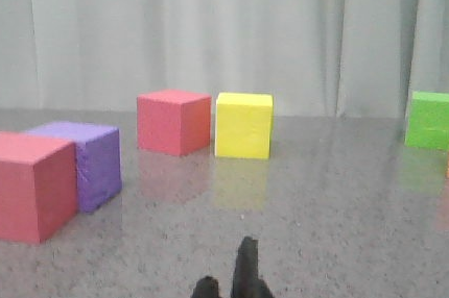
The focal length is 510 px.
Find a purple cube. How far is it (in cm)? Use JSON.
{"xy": [85, 163], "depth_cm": 39.1}
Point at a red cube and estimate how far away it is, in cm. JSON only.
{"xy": [13, 185], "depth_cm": 33.8}
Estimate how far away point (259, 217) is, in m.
0.41
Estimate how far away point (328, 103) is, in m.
0.79
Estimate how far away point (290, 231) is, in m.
0.39
